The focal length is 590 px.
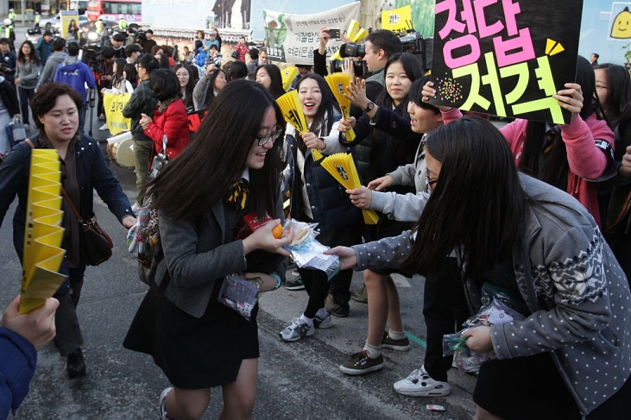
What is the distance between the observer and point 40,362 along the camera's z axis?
3.85 m

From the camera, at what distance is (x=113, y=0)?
38503 mm

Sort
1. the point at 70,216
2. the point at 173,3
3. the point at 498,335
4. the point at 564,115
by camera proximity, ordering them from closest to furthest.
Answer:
1. the point at 498,335
2. the point at 564,115
3. the point at 70,216
4. the point at 173,3

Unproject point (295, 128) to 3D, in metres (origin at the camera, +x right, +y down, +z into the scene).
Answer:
(-0.14, -0.57, 4.08)

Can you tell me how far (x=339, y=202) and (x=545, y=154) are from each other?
136cm

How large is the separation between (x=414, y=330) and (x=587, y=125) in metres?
2.11

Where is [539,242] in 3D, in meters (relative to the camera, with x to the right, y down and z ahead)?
(0.74, 0.11, 1.94)

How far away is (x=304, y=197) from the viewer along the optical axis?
13.8 feet

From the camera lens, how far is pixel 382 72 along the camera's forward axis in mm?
4877

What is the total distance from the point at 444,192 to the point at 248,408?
1241 mm

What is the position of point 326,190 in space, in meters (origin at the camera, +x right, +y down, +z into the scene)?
(0.08, -0.13, 3.96)

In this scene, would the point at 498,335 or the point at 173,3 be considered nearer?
the point at 498,335

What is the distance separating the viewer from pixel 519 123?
344 cm

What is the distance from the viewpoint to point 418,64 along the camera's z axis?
4128mm

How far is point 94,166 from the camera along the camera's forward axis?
3627 millimetres

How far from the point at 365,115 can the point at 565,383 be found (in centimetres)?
247

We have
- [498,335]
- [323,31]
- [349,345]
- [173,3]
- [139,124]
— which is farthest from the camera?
[173,3]

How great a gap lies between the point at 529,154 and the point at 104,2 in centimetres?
4026

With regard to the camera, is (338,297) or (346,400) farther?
(338,297)

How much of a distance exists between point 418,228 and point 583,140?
1.20 m

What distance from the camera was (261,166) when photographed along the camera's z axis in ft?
8.01

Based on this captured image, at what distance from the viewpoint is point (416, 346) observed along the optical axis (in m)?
4.24

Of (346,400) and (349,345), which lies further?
(349,345)
